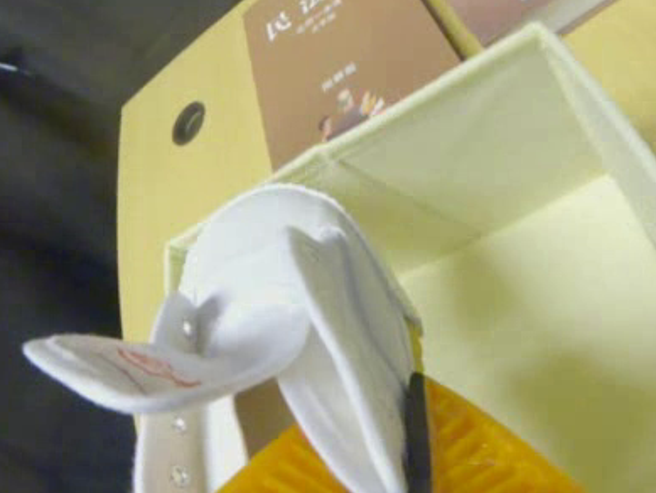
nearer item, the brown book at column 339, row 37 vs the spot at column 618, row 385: The spot at column 618, row 385.
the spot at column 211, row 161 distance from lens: 0.577 m.
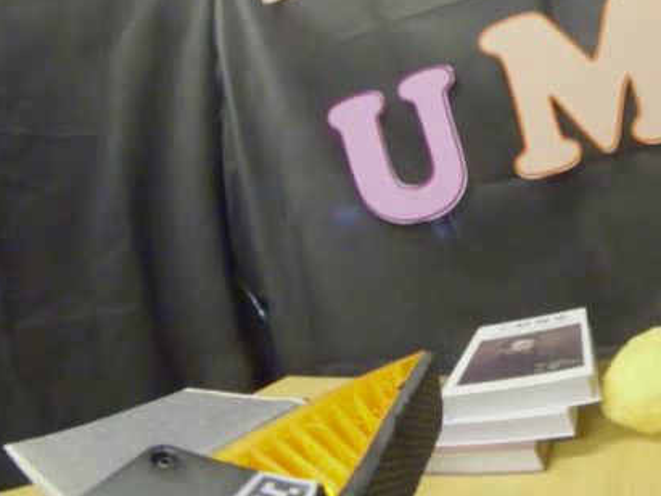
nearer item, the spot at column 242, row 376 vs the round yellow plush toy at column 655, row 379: The round yellow plush toy at column 655, row 379.
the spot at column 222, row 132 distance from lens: 1.302 m.
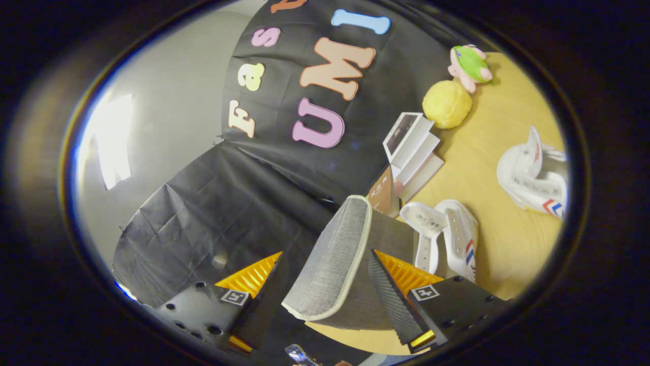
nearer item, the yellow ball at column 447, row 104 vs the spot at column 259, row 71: The yellow ball at column 447, row 104.
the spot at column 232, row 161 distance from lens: 1.159 m.
